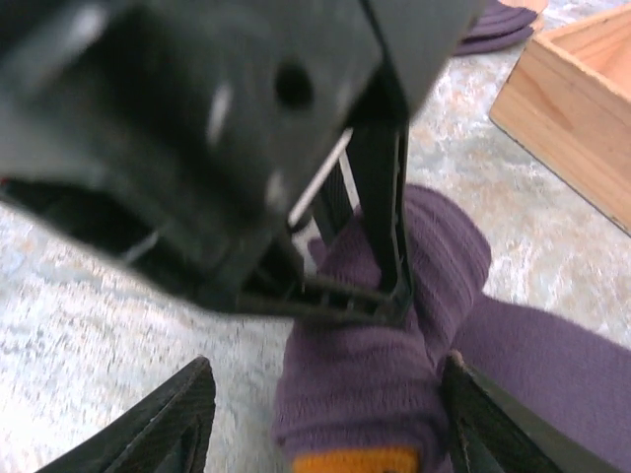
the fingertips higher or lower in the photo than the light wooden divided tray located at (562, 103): lower
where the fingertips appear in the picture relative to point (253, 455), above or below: above
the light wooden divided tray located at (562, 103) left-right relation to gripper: right
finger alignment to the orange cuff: right: 0.006m, down: 0.009m
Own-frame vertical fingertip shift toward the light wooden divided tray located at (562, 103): up
